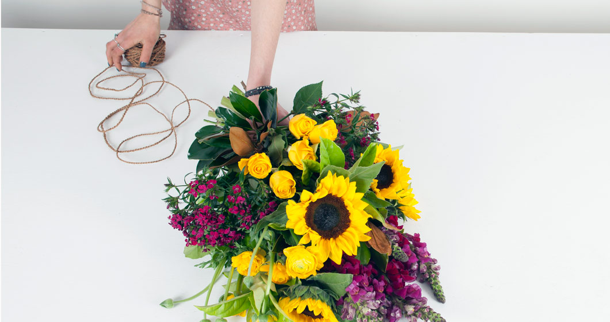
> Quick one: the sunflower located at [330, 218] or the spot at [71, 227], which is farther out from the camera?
spot at [71, 227]
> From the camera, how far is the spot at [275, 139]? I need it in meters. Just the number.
0.836
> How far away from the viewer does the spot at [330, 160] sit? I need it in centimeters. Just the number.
76.8
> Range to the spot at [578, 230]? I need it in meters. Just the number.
0.984
